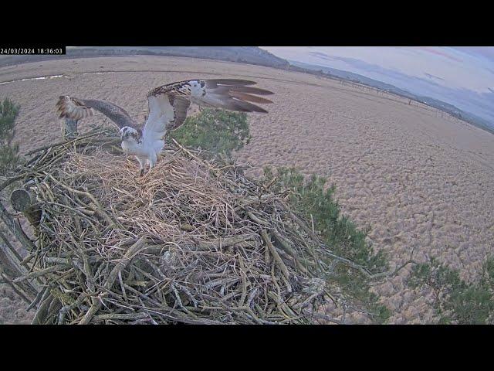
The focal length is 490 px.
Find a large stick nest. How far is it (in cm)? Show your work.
Pixel: (166, 242)
Opposite edges: (41, 219), (330, 272)
Size in the image = sqrt((330 - 41)^2 + (272 - 219)^2) = 294 px
Actual size ≈ 118.6 cm
Distance = focal length * actual size / size in the image = 490 * 118.6 / 294 = 197.7 cm
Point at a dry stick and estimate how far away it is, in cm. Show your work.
Pixel: (113, 277)
Opposite edges: (81, 324), (142, 237)
Size in the image = sqrt((142 - 81)^2 + (324 - 237)^2) = 106 px
Actual size ≈ 38.9 cm
Distance = focal length * actual size / size in the image = 490 * 38.9 / 106 = 179.8 cm
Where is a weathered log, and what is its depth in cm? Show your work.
Pixel: (26, 205)
Opposite edges: (14, 191), (38, 224)
Size in the image = sqrt((38 - 14)^2 + (224 - 191)^2) = 41 px
Actual size ≈ 16.0 cm
Distance = focal length * actual size / size in the image = 490 * 16.0 / 41 = 191.2 cm
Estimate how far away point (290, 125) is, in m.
2.694
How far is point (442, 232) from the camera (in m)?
2.354
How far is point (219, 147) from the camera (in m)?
2.516
